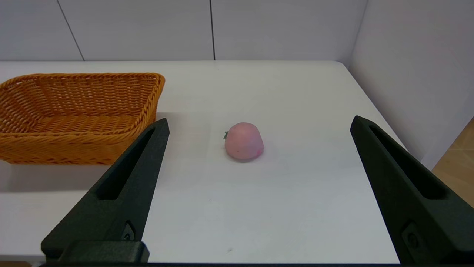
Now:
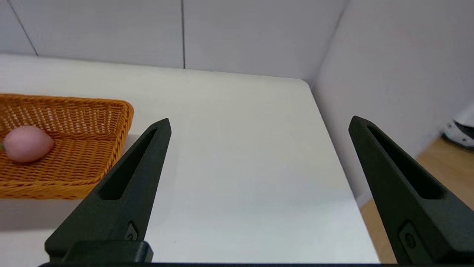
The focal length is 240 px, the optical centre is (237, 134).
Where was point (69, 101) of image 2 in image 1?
[105, 75]
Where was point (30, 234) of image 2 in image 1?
[65, 194]
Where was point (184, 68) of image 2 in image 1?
[215, 59]
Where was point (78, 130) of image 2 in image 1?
[114, 106]
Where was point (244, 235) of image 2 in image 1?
[287, 196]
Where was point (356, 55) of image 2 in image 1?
[396, 14]
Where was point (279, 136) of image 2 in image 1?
[318, 107]
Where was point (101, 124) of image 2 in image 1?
[135, 99]
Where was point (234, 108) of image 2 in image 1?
[266, 87]
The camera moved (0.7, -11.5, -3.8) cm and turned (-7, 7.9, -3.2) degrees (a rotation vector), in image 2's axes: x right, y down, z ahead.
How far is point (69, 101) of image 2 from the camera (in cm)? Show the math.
Match in image 1: (105, 75)
Lens distortion: small
With the camera's turn undone = (105, 75) rotated by (7, -7.9, 3.2) degrees = (56, 26)
Disparity in y = 26 - 101 = -75 px
Pixels from centre = 26 - 134 = -108 px
Depth = (focal length * move down - pixels from centre * move ahead) / disparity = (240 * (-11.5) - (-108) * (-3.8)) / (-75) = (-2760 - 410.4) / (-75) = -3170.4 / (-75) = 42.3 cm
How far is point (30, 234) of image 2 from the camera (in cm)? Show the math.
Match in image 1: (65, 194)
Lens distortion: small
With the camera's turn undone = (65, 194) rotated by (7, -7.9, 3.2) degrees = (11, 157)
Disparity in y = 157 - 234 = -77 px
Pixels from centre = 157 - 134 = 23 px
Depth = (focal length * move down - pixels from centre * move ahead) / disparity = (240 * (-11.5) - 23 * (-3.8)) / (-77) = (-2760 - (-87.4)) / (-77) = -2672.6 / (-77) = 34.7 cm
